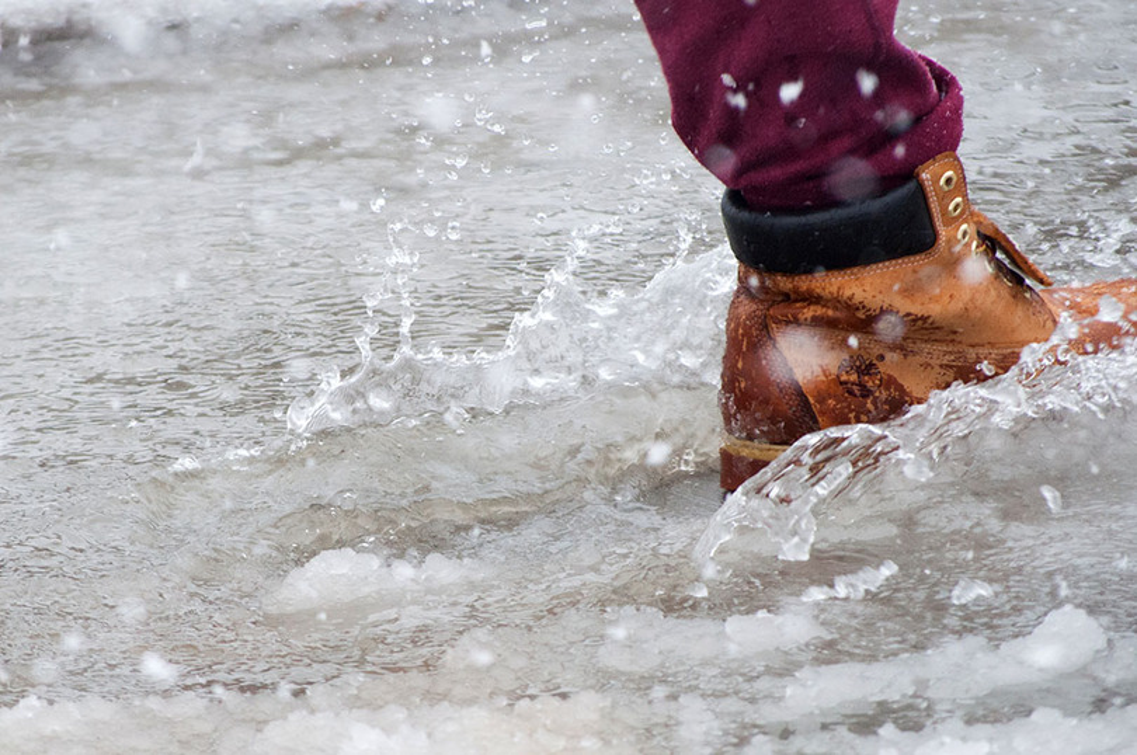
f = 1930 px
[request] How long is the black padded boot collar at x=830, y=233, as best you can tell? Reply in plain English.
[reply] At full length, the black padded boot collar at x=830, y=233 measures close to 4.3 in.
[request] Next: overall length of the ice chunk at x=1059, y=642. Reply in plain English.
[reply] Judging from the image, the ice chunk at x=1059, y=642 is about 2.0 in long.
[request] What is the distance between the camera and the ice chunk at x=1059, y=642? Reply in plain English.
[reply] The camera sees the ice chunk at x=1059, y=642 at a depth of 35.6 in.
